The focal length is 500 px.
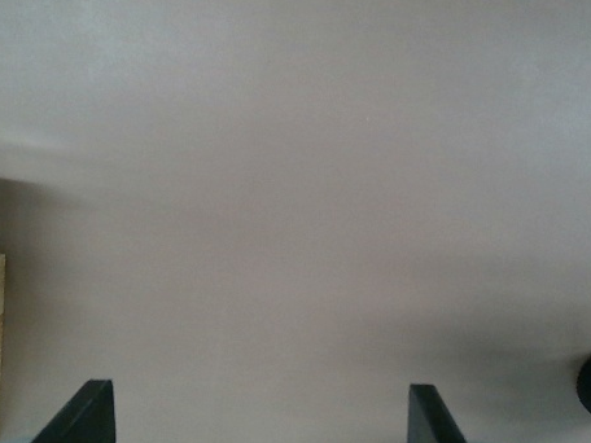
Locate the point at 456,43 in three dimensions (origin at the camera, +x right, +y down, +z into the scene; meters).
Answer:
(0.174, -0.192, 0.533)

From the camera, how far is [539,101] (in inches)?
21.40

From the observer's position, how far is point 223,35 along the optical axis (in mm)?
538

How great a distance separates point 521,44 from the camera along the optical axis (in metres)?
0.532

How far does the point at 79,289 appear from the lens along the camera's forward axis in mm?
599

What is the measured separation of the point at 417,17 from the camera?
52.9 centimetres

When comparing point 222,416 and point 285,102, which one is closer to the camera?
point 285,102

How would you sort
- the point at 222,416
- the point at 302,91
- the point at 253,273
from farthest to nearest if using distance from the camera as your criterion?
the point at 222,416 > the point at 253,273 > the point at 302,91

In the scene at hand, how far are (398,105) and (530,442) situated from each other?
45.0cm

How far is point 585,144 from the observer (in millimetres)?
551

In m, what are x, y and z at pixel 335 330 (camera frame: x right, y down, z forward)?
(0.047, 0.131, 0.602)

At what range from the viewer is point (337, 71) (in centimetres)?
54.2

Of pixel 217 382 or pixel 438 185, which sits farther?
pixel 217 382

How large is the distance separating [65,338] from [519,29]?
24.87 inches

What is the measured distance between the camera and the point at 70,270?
594 millimetres

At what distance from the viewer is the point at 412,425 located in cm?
14.0

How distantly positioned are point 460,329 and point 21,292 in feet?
1.732

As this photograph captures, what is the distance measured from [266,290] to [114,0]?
0.363 meters

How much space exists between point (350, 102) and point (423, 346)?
30.1 centimetres

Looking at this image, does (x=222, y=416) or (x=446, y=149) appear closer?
(x=446, y=149)

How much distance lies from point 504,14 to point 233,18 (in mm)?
290

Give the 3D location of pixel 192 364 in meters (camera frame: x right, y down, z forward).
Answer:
(-0.126, 0.175, 0.615)

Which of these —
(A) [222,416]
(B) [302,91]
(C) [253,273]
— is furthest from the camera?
(A) [222,416]
